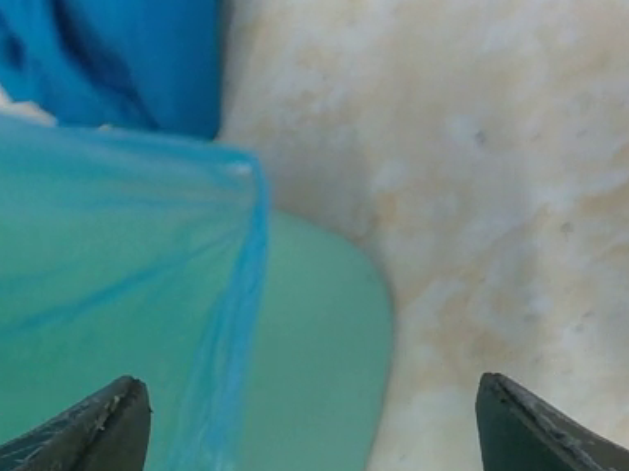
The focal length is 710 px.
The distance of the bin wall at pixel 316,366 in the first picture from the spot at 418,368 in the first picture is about 2.5 in.
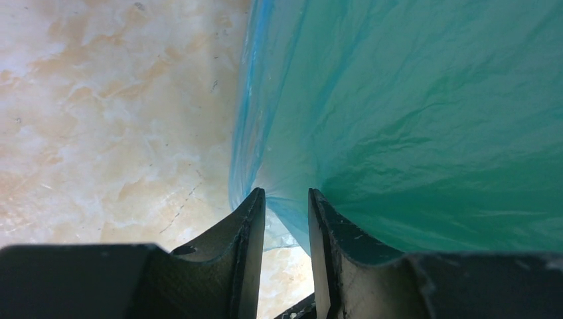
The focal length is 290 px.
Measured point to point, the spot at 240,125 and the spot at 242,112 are 0.4 in apart.
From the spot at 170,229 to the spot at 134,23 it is 5.9 in.
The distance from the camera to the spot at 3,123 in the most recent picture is 6.7 in.
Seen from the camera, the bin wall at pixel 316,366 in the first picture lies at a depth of 11.5 in.
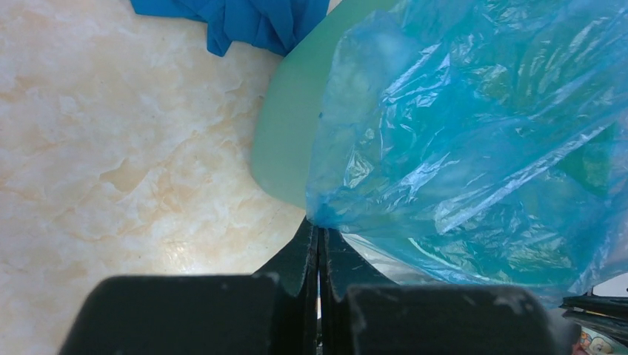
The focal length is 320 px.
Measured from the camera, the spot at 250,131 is 14.6 in away.
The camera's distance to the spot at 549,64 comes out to 6.6 in.
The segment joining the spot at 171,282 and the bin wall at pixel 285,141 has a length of 10.8 in.
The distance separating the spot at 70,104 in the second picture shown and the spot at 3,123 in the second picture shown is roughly 1.4 in.
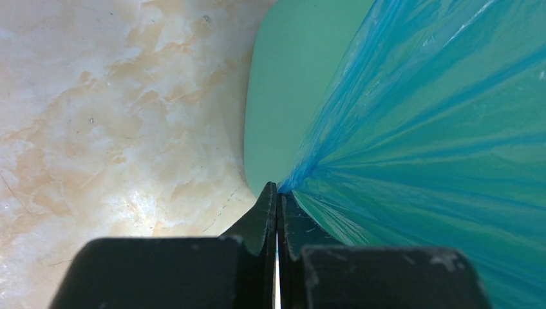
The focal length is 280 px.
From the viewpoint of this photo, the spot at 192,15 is 7.5 in away.
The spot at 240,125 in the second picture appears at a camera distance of 9.2 in.
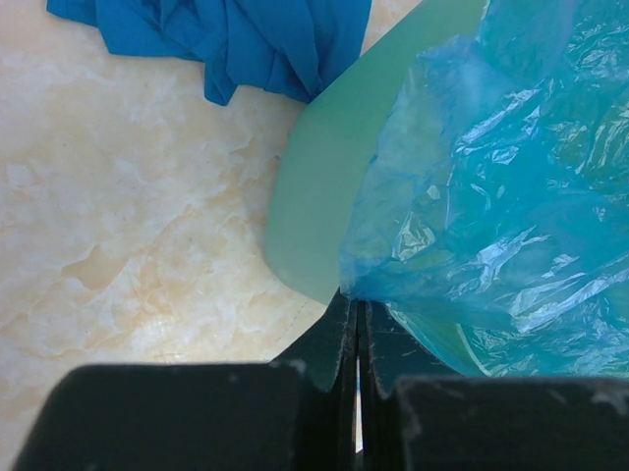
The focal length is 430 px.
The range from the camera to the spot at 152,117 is 13.5 in.
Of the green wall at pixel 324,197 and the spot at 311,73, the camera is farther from the spot at 311,73.
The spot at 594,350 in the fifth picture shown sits 6.3 in from the camera.
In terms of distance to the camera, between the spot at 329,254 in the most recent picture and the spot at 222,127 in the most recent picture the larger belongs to the spot at 222,127 in the most recent picture.
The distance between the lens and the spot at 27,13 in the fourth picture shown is 5.7 in.
